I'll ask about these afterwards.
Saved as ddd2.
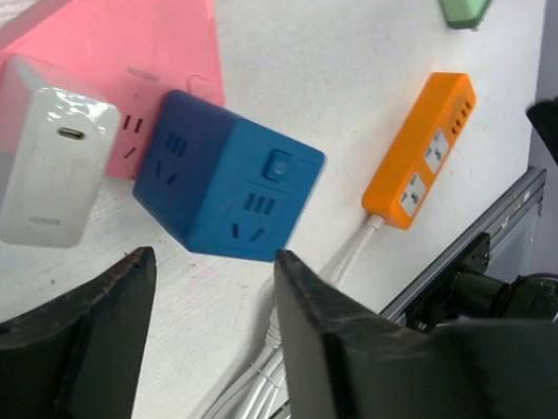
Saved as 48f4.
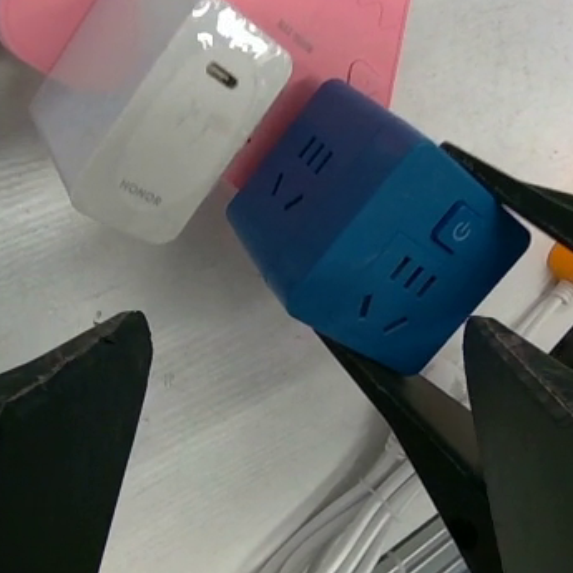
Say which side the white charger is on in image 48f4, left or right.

left

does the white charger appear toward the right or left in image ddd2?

left

